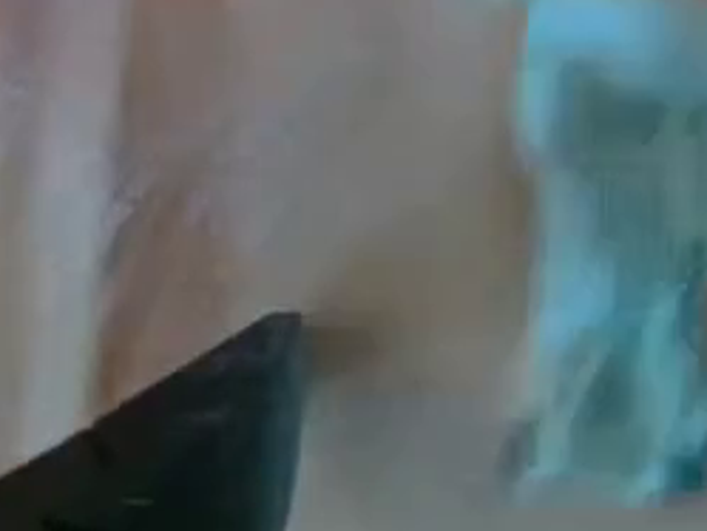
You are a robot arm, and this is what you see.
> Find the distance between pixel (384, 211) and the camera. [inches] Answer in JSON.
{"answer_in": 4.4}
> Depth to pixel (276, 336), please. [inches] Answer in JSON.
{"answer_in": 4.0}
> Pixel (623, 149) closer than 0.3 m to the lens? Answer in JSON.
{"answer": true}
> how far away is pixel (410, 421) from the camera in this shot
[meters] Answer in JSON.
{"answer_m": 0.114}
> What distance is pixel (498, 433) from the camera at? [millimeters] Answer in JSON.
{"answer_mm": 114}
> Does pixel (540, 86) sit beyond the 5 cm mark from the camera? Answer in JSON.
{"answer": true}
